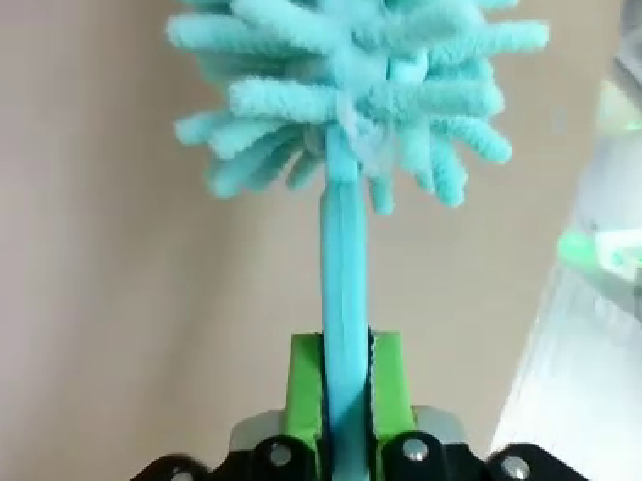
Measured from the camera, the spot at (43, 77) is 278 millimetres away.
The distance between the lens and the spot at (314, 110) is 114 millimetres.
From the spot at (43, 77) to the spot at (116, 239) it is 90 millimetres.
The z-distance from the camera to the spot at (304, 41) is 108 millimetres.
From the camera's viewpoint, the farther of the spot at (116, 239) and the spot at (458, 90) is the spot at (116, 239).
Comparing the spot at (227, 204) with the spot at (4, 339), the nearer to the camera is the spot at (4, 339).
